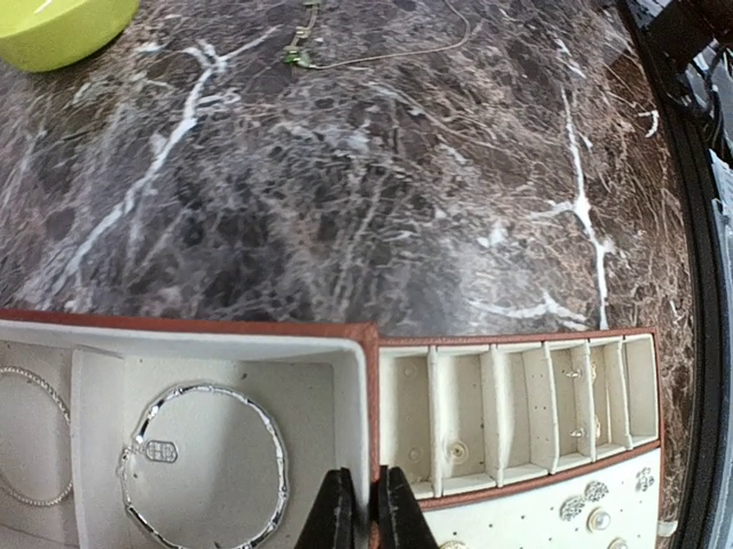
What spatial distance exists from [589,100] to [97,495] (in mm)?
360

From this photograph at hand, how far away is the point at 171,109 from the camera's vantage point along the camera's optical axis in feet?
0.55

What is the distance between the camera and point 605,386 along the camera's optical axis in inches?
6.16

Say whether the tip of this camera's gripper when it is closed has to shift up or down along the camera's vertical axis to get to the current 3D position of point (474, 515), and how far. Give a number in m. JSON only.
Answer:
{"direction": "down", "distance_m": 0.031}

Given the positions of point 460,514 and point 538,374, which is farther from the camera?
point 538,374

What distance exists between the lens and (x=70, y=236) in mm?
142

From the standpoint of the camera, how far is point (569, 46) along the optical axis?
0.834ft

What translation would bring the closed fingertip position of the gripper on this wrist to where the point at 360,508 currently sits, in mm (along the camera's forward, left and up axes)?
(-13, 2, 1)

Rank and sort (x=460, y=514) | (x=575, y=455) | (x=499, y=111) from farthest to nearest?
(x=499, y=111)
(x=575, y=455)
(x=460, y=514)

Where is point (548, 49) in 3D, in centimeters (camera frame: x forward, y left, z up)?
(24.3, -14.7, 17.4)

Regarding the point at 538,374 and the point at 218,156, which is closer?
the point at 538,374

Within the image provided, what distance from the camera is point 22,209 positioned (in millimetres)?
139

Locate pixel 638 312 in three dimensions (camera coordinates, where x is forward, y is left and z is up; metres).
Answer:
(0.188, -0.164, -0.021)

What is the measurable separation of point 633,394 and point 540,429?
2.70 inches

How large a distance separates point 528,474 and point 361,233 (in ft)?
0.39

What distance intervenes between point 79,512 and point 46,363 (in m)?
0.06

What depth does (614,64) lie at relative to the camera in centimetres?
26.4

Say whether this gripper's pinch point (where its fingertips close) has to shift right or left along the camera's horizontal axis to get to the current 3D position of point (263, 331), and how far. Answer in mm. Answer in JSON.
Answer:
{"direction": "left", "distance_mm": 24}

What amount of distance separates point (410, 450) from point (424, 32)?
0.24 m

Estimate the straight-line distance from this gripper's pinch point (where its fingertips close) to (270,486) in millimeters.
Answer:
53

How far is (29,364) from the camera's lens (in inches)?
4.76

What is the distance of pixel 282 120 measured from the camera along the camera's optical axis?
17.7 cm

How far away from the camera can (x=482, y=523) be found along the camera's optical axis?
11.6cm

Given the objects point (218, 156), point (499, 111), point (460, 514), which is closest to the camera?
point (460, 514)

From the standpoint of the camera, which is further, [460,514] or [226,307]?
[226,307]

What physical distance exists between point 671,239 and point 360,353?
0.839ft

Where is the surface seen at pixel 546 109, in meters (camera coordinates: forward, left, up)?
(0.219, -0.123, 0.108)
